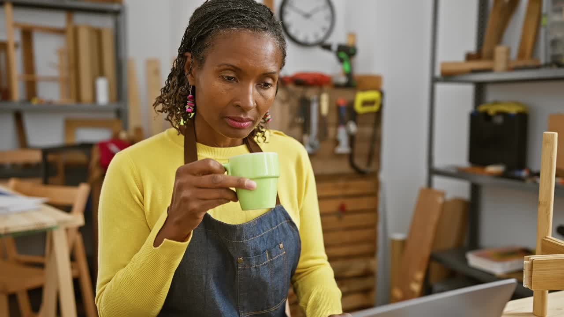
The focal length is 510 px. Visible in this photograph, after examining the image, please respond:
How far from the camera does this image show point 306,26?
3.30 meters

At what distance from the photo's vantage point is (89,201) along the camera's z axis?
3139 millimetres

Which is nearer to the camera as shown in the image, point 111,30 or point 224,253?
point 224,253

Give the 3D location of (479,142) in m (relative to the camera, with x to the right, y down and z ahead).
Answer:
(1.02, -0.08, 2.62)

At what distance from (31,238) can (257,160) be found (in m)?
2.71

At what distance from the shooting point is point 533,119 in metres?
2.48

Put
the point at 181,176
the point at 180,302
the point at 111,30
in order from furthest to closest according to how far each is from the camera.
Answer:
the point at 111,30
the point at 180,302
the point at 181,176

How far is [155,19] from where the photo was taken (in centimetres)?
381

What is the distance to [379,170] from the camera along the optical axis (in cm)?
310

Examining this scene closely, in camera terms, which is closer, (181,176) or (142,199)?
(181,176)

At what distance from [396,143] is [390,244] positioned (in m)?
0.68

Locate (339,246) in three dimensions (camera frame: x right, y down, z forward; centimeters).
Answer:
(34, 52, 301)

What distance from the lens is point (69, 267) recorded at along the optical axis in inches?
81.7

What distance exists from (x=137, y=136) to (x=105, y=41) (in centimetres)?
70

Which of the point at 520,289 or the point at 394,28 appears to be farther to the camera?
the point at 394,28

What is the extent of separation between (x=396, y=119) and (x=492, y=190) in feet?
2.75

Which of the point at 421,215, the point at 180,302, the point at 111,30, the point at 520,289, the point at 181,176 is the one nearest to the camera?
the point at 181,176

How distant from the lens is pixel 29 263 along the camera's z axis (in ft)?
9.04

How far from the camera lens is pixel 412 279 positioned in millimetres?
2799

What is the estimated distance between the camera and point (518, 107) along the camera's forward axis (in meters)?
2.43

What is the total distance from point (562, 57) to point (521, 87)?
0.47 m

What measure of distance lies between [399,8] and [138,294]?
9.37ft

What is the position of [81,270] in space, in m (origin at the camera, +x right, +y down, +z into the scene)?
(-1.05, 0.58, 2.65)
